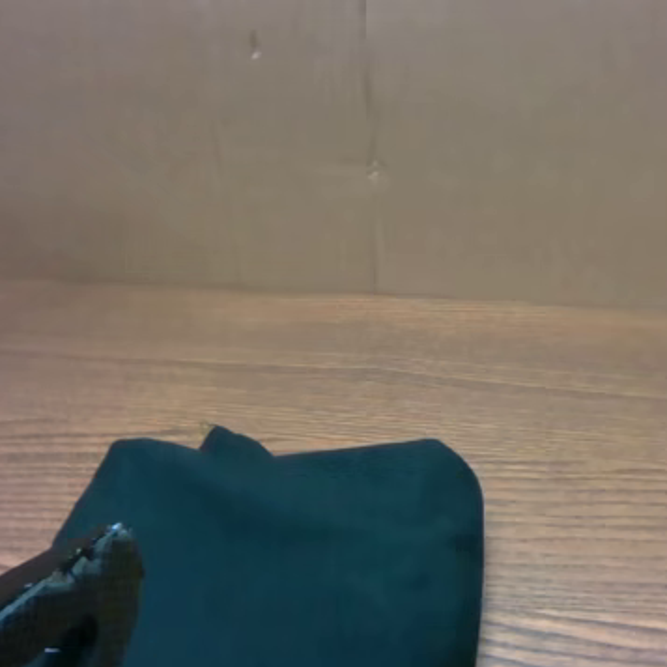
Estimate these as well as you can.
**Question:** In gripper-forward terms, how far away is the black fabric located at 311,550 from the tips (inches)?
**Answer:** 4.9 in.

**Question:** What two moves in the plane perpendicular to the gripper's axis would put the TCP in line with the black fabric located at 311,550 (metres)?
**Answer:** 0.047 m to the left, then 0.120 m down.

